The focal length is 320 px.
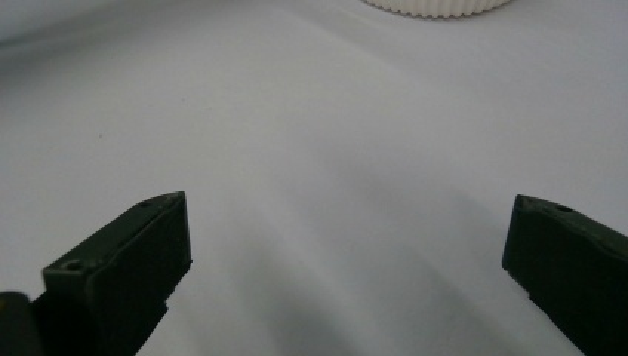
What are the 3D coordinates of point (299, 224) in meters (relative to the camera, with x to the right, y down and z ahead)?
(-0.006, 0.020, 0.137)

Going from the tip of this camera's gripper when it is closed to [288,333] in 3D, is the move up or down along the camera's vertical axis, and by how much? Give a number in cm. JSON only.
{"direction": "down", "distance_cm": 4.7}

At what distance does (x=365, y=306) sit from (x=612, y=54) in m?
0.19

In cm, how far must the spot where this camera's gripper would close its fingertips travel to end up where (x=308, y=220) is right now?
3.0

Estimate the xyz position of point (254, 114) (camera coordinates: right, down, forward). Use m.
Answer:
(-0.034, -0.036, 0.184)

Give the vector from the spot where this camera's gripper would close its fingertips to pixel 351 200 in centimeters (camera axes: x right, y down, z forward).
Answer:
(0.8, 0.4, 2.8)

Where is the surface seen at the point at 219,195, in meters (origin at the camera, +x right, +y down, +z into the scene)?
(-0.044, 0.008, 0.153)

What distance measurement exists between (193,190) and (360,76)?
0.11m

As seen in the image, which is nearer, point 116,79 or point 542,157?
point 542,157

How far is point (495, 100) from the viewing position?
0.17 meters

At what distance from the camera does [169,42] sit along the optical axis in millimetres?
250

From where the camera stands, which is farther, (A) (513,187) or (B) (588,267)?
(A) (513,187)

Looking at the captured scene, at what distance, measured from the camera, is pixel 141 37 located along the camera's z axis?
10.29 inches

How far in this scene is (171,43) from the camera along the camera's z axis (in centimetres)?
24.9

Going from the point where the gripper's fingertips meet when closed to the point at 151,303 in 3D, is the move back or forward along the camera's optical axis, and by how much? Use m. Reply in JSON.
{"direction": "back", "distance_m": 0.044}

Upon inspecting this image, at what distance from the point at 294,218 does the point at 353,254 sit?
3.0 centimetres

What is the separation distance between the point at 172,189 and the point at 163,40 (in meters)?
0.16

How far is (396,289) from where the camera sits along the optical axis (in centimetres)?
11.6

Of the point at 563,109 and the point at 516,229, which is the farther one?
the point at 563,109

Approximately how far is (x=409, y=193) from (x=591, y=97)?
0.355 ft

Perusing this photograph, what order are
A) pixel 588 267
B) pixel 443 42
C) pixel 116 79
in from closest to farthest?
pixel 588 267
pixel 443 42
pixel 116 79

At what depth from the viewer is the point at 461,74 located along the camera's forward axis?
180mm

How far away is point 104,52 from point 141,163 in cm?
14.4

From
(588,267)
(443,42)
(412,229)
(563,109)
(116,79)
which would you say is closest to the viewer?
(588,267)

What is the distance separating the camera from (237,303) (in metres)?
0.12

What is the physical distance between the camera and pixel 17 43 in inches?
11.28

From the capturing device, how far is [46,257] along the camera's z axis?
0.477 feet
